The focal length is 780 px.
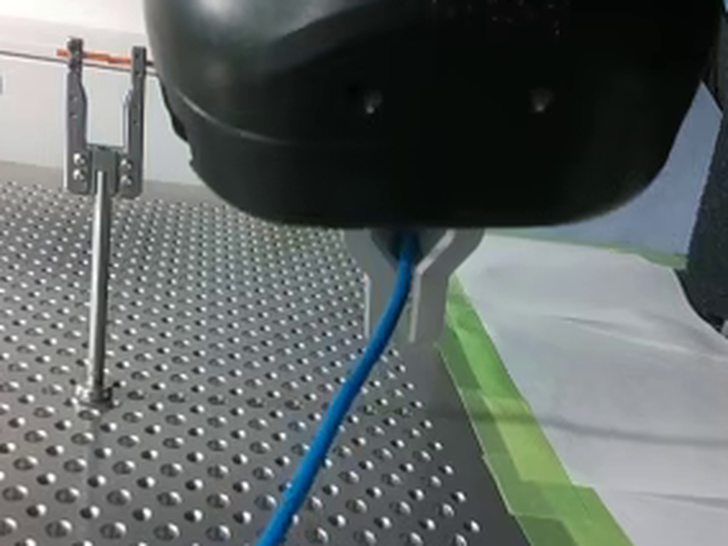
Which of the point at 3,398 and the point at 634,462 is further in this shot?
the point at 634,462

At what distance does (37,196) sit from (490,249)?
40.4cm

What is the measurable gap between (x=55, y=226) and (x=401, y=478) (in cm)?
36.0

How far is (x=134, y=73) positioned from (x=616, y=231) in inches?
29.20

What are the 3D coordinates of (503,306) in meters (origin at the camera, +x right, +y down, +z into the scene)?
(0.108, 0.026, 0.606)

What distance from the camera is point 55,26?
126.7 cm

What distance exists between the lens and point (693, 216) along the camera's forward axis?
974 mm

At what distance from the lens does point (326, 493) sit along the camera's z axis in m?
0.348

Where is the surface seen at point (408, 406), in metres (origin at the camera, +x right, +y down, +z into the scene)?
(0.025, 0.073, 0.425)

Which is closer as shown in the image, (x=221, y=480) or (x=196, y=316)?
(x=221, y=480)

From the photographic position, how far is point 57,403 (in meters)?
0.368

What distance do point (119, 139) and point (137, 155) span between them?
2.859ft

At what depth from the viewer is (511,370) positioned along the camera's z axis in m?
0.501

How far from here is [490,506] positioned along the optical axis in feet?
1.165

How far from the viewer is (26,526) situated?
29.0 centimetres

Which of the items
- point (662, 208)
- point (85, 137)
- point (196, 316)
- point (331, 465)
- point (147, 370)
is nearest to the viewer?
point (85, 137)

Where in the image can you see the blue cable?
(324, 437)

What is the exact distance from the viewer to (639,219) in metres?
0.968
